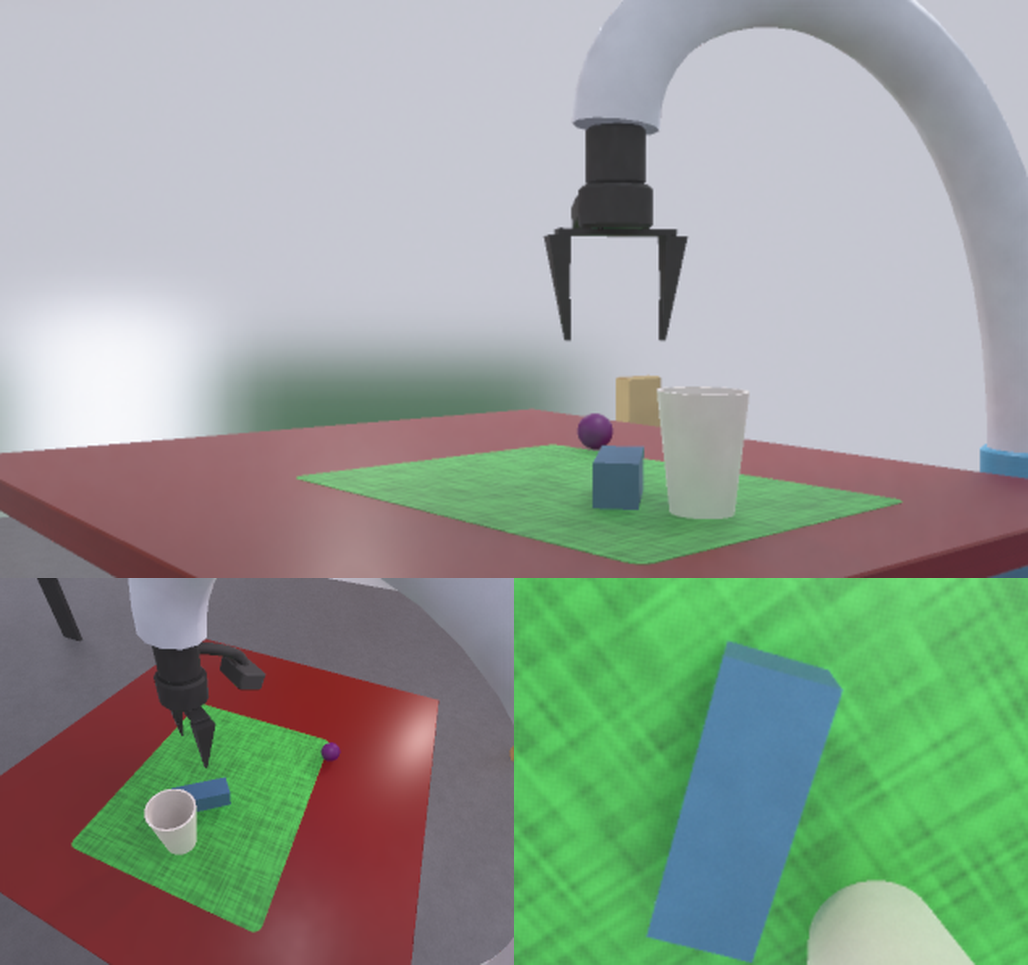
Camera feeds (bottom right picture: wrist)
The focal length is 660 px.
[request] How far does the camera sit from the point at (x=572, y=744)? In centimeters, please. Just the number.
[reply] 24
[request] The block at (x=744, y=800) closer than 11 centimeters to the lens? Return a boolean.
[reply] false
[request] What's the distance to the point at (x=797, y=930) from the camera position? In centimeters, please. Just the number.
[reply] 27
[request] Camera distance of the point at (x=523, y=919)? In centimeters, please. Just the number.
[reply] 26
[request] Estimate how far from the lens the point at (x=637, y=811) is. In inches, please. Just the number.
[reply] 10
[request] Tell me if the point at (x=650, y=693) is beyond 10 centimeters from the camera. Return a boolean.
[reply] true
